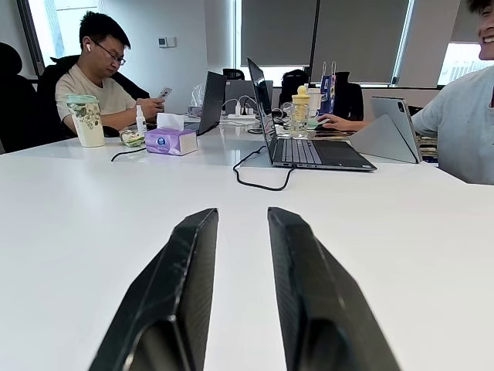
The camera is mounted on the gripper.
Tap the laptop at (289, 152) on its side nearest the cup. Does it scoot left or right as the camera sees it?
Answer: right
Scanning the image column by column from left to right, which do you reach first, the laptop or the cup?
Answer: the cup
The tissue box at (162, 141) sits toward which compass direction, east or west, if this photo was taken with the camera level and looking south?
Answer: east
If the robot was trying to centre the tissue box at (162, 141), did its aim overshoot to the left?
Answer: no
